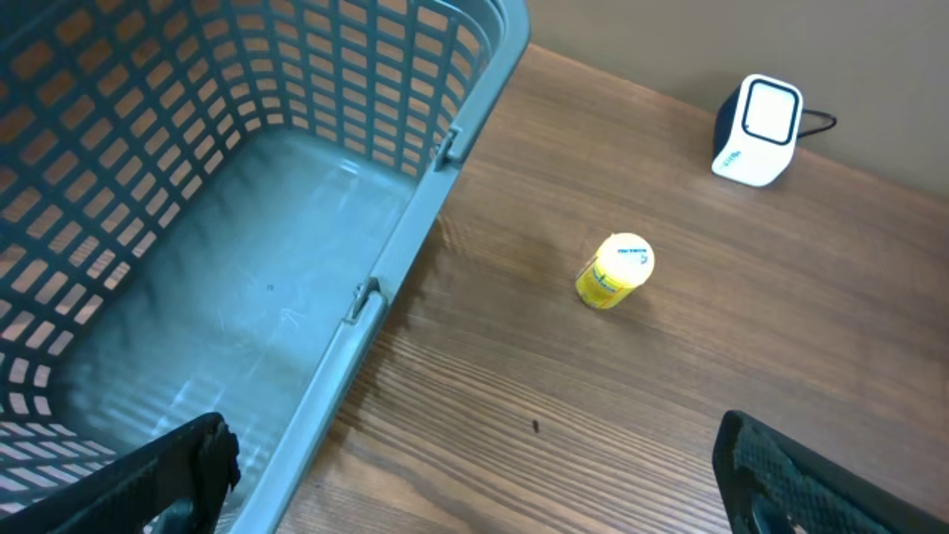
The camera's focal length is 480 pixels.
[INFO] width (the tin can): 52 mm.
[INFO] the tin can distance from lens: 483 mm.
